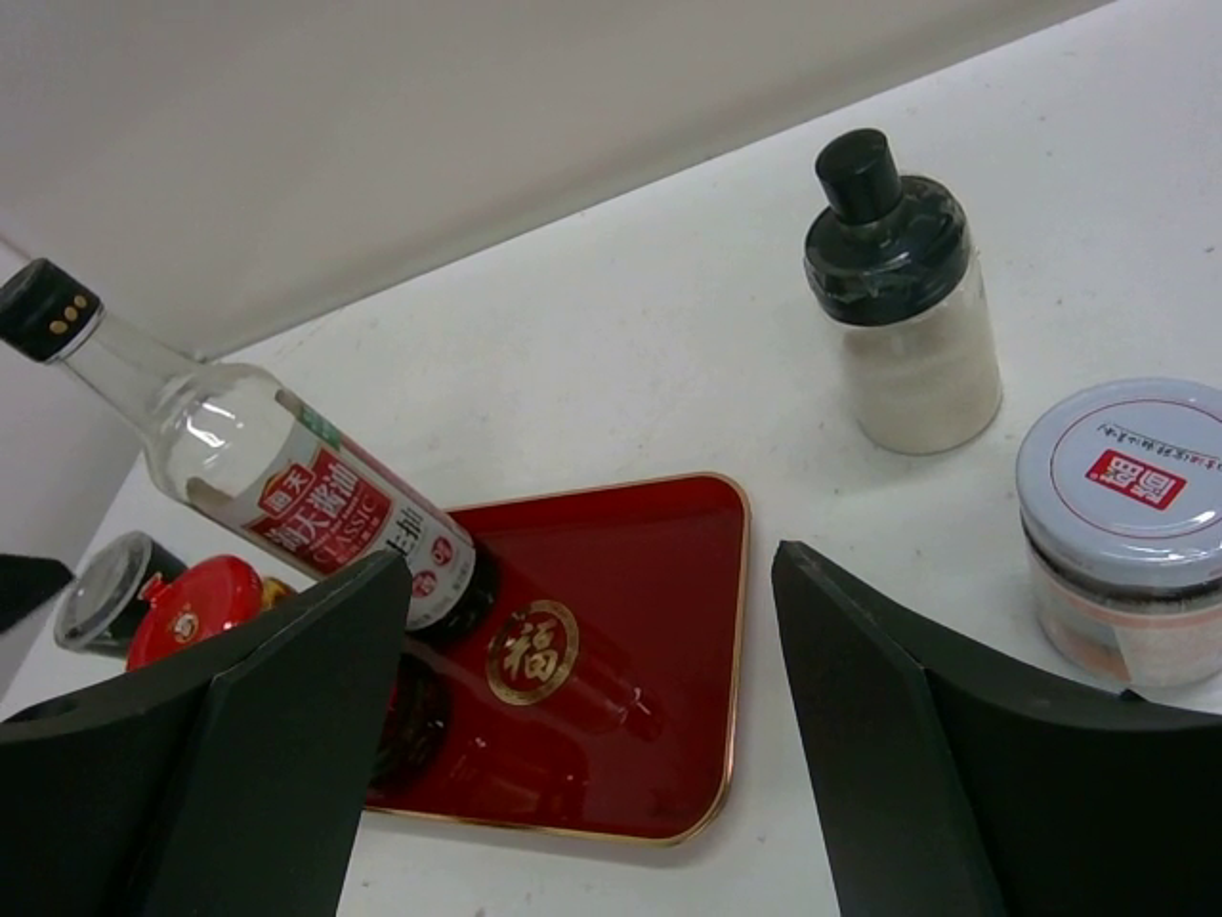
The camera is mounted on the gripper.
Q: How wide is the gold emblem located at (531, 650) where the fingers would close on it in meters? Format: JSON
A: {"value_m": 0.055}
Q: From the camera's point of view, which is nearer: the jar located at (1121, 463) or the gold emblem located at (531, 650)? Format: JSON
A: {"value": "jar"}
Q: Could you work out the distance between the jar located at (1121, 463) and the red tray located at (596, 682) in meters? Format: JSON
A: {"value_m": 0.232}
